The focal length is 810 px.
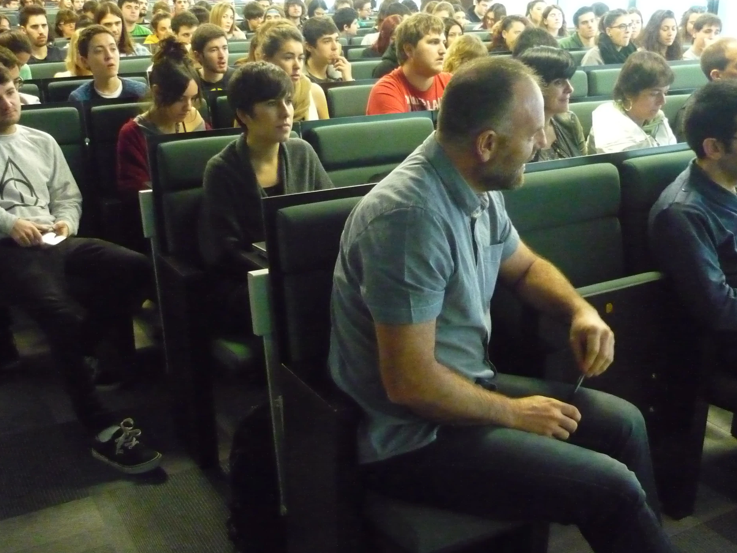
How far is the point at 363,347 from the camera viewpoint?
1424 mm

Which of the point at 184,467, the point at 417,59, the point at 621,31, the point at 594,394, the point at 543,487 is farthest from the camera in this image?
the point at 621,31

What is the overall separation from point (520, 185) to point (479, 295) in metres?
0.21

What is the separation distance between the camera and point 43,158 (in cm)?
276

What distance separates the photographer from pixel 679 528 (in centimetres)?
207

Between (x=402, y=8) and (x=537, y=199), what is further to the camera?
(x=402, y=8)

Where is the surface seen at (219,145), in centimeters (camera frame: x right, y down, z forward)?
(-46, -40, 248)

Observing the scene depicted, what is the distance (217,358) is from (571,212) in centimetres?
102

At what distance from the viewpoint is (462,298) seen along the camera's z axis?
1.42 m

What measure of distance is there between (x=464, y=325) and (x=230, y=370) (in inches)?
36.8

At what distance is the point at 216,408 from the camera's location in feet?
9.03

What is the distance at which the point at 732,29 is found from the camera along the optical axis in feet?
26.8

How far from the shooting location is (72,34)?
5.86 m

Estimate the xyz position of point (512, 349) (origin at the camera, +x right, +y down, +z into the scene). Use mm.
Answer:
(318, 160, 1801)

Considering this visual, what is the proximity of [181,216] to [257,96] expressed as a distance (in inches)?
16.7

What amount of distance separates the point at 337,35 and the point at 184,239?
2447 mm

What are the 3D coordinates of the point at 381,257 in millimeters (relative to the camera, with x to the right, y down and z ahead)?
(21, -31, 1320)

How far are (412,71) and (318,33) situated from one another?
1.17 meters

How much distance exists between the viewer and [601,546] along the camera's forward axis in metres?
1.43

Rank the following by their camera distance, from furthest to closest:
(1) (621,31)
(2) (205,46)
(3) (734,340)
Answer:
(1) (621,31)
(2) (205,46)
(3) (734,340)

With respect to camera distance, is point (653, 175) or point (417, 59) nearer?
point (653, 175)

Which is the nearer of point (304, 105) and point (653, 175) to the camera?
point (653, 175)

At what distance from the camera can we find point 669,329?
75.4 inches
